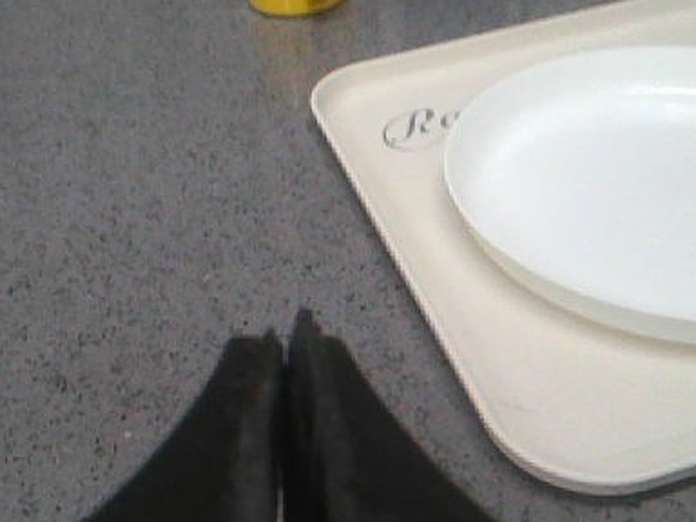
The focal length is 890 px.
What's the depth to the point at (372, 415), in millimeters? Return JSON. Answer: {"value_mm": 99}
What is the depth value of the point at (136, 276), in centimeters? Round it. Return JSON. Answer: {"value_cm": 37}
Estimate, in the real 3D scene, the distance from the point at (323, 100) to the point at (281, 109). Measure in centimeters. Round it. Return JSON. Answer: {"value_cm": 3}
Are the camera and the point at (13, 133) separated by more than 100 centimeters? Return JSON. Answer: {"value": false}
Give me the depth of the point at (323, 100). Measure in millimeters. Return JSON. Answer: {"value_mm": 454}
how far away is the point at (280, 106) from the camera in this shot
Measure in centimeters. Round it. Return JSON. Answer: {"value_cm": 47}
